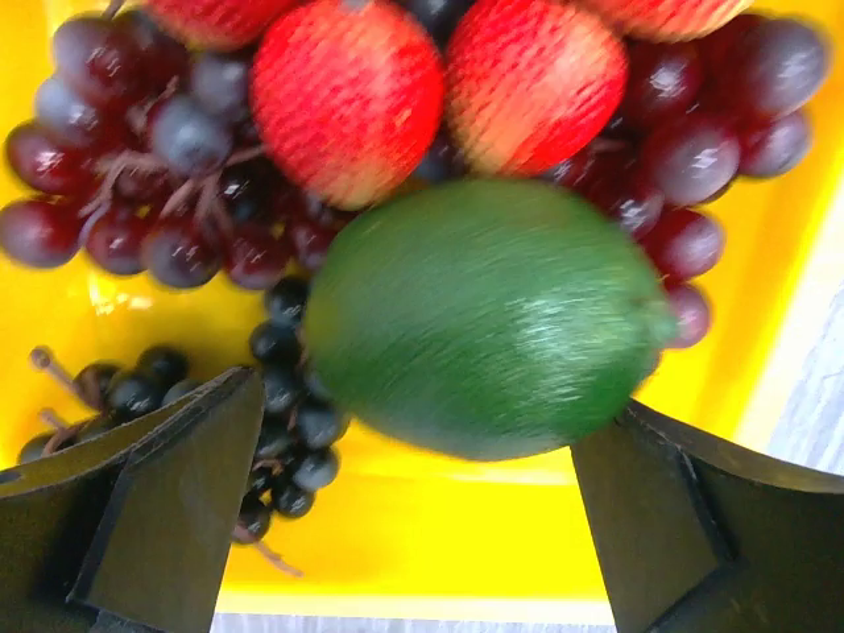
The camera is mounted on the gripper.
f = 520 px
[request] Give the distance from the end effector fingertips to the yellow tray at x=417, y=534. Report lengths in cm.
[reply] 9.2
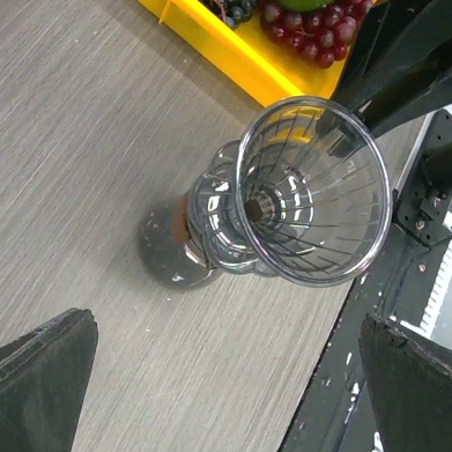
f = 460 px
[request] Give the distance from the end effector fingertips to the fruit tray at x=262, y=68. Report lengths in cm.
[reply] 35.5
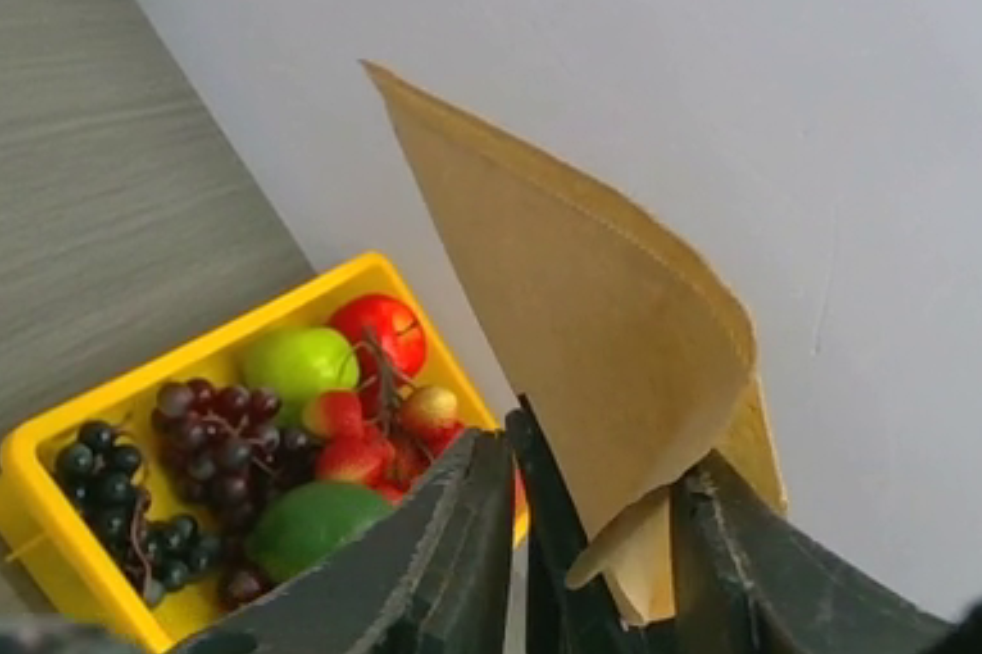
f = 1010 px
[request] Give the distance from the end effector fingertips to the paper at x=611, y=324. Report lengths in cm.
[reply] 2.3
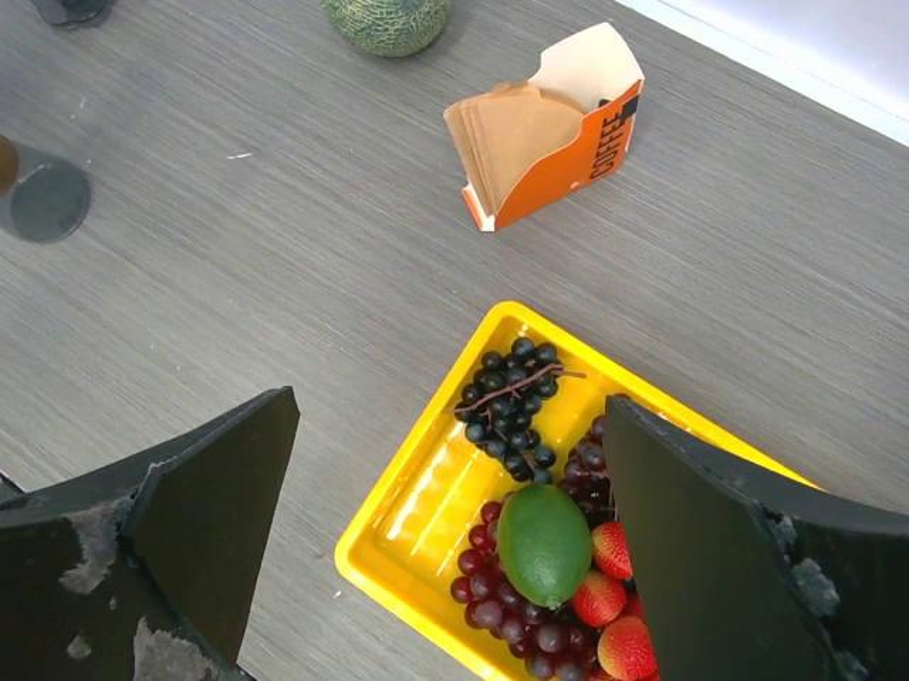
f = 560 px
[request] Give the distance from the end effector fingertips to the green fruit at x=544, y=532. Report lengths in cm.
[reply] 25.1
